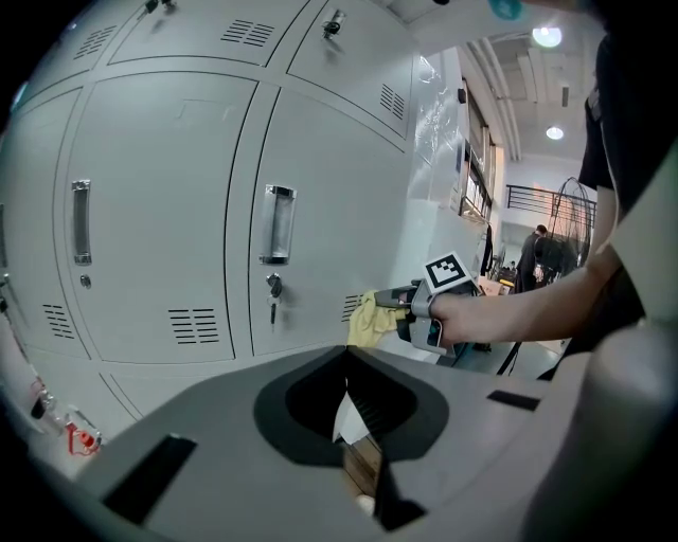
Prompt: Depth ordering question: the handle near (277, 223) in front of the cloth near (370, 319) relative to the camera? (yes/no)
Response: yes

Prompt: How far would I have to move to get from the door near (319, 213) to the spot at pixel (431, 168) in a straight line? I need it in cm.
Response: 50.9

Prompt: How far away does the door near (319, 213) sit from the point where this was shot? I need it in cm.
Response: 23.2

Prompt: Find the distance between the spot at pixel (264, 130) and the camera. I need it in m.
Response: 0.154

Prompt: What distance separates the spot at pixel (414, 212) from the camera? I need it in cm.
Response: 34.5

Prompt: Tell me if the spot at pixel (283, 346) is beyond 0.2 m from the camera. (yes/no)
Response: yes

